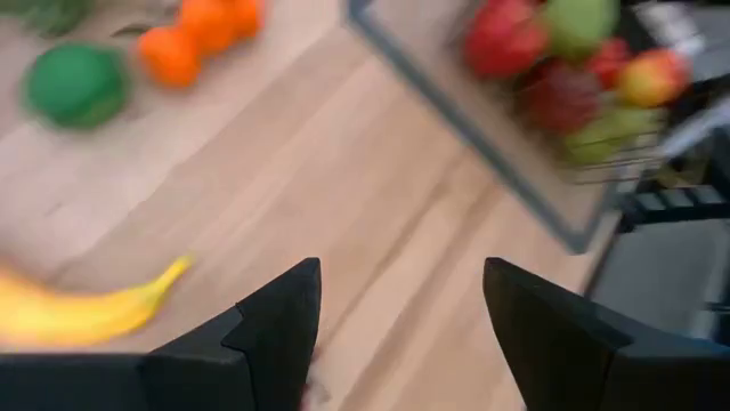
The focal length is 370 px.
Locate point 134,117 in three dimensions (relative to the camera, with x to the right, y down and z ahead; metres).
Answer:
(-0.184, -0.072, 0.289)

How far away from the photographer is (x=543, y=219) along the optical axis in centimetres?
44.3

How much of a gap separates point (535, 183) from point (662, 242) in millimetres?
1910

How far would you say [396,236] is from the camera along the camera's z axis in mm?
365

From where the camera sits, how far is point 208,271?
29.6 cm

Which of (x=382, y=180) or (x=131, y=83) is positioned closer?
(x=131, y=83)

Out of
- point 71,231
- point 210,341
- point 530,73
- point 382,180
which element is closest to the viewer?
point 210,341

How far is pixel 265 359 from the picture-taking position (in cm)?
6.5

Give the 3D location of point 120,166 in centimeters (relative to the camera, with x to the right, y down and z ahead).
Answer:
(-19.0, -3.3, 28.1)

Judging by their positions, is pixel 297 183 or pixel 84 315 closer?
pixel 84 315

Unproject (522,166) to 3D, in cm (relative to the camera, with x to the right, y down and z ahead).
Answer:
(18.5, -5.1, 44.1)

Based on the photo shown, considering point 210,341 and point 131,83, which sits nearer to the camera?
point 210,341

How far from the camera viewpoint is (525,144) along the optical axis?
0.445 meters

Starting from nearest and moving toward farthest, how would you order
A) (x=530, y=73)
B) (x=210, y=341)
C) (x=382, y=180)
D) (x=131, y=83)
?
(x=210, y=341) < (x=131, y=83) < (x=382, y=180) < (x=530, y=73)

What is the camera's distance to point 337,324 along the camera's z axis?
331 millimetres

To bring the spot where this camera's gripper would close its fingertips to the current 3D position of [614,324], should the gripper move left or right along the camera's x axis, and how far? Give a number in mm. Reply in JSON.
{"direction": "right", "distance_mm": 33}

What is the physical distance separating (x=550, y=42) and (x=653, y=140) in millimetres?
288

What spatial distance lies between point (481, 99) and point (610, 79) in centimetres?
14.2

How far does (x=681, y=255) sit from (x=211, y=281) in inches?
93.44

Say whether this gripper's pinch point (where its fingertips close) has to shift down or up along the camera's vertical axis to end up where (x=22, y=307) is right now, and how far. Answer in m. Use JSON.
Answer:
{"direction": "down", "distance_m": 0.041}

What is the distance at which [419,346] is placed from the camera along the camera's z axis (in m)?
0.360

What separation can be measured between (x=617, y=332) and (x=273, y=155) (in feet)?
0.993

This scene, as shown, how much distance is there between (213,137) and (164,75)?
0.188 ft

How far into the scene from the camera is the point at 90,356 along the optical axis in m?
0.036

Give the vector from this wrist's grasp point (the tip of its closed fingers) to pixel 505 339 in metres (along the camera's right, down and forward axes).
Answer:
(0.024, 0.013, -0.018)

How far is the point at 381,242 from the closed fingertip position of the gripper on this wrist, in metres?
0.249

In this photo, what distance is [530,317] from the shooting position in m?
0.079
